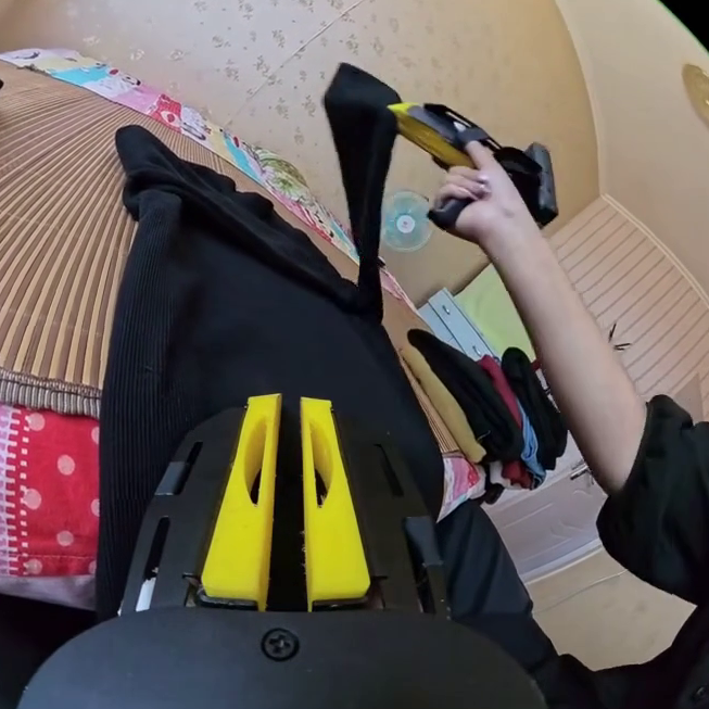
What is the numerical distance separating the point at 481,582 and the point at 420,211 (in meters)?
1.85

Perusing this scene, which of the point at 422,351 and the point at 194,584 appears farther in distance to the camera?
the point at 422,351

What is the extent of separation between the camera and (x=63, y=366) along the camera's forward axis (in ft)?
0.37

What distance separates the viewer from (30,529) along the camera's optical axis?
66 millimetres

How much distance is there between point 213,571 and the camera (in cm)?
5.1

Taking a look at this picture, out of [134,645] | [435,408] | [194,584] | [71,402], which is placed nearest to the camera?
[134,645]

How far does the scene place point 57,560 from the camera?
7.3 cm

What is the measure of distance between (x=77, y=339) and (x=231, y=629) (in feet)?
0.57

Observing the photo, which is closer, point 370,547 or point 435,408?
point 370,547

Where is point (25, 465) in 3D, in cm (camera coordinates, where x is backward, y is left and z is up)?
(-7.4, 13.8, -4.2)

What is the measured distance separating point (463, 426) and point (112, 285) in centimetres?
72.7

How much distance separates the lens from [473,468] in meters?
0.72

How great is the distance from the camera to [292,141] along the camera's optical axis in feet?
4.89

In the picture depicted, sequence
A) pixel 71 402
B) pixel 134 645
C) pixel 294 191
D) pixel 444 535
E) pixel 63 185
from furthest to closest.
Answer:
pixel 294 191, pixel 444 535, pixel 63 185, pixel 71 402, pixel 134 645

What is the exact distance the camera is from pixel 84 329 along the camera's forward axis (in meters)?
0.14

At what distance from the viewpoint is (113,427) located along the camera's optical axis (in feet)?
0.35

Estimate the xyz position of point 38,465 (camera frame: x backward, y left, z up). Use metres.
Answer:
(-0.079, 0.135, -0.043)

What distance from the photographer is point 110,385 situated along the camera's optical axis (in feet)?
0.38

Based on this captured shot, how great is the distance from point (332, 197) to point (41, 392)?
202.2 centimetres

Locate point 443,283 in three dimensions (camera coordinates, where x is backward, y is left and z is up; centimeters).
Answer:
(-278.3, -82.2, 65.2)

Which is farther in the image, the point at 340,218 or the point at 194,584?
the point at 340,218

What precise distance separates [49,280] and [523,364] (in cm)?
103.1

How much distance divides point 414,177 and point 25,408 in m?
2.28
